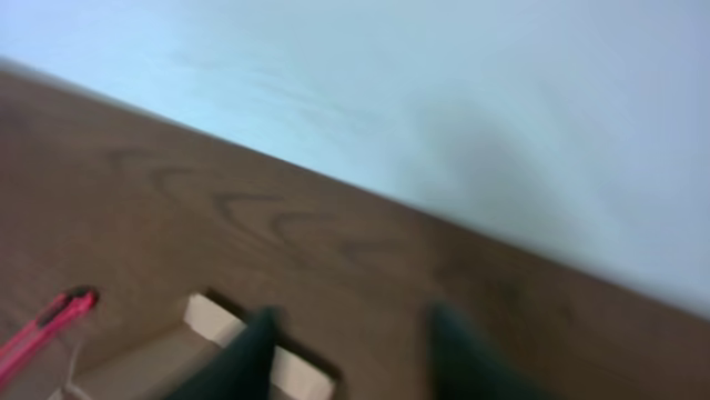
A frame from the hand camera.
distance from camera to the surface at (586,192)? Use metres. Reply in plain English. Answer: The surface at (586,192) has a depth from the camera of 0.412 metres.
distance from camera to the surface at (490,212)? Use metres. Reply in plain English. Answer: The surface at (490,212) has a depth from the camera of 0.496 metres.
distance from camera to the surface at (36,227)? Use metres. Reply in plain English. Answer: The surface at (36,227) has a depth from the camera of 0.498 metres.
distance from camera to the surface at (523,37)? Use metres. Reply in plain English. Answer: The surface at (523,37) has a depth from the camera of 0.297 metres.
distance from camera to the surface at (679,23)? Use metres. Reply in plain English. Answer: The surface at (679,23) has a depth from the camera of 0.258 metres.
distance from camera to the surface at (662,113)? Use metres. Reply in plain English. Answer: The surface at (662,113) has a depth from the camera of 0.313 metres.
